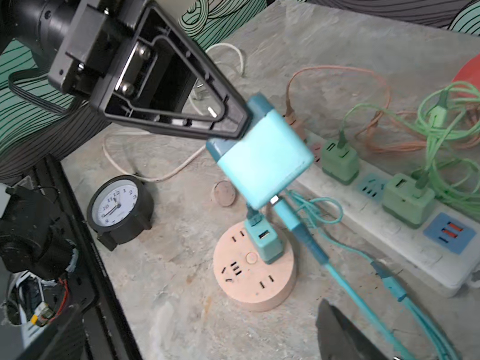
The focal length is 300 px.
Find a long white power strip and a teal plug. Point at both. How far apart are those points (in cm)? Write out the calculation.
Long white power strip: at (441, 249), depth ≈ 31.3 cm
Teal plug: at (261, 230), depth ≈ 34.4 cm
Difference across the image ≈ 17.9 cm
Depth difference = 34.4 − 31.3 = 3.1 cm
Straight-line distance = √(difference across the image² + depth difference²) = √(17.9² + 3.1²) = 18.2 cm
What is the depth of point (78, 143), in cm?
76.4
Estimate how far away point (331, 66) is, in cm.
58.8
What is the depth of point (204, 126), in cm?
16.4
